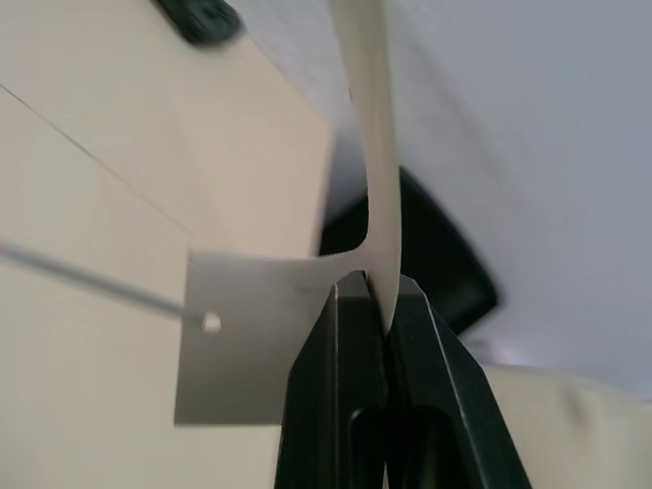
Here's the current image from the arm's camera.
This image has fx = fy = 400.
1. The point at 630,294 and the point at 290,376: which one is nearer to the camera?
the point at 290,376
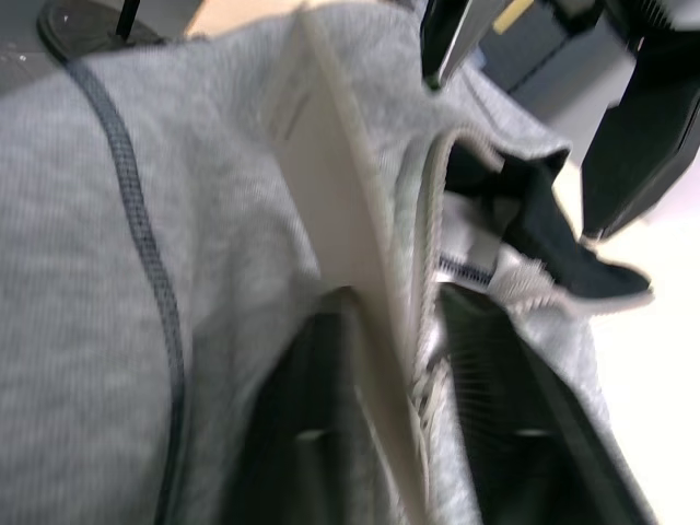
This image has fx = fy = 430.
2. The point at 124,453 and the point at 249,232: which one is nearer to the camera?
the point at 124,453
